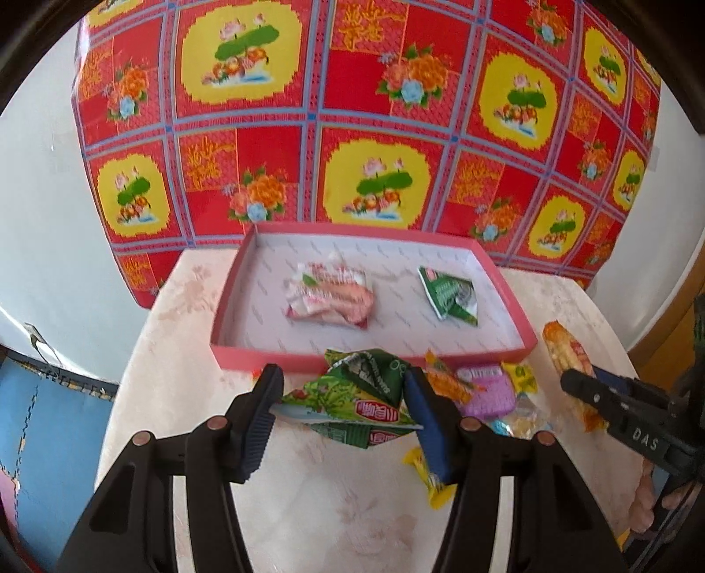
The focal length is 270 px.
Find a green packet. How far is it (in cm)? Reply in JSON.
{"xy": [451, 295], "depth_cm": 23.6}
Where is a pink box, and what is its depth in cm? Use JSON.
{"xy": [253, 333], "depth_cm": 21.7}
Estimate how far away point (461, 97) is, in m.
0.192
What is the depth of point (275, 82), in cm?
17.9
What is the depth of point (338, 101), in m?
0.199
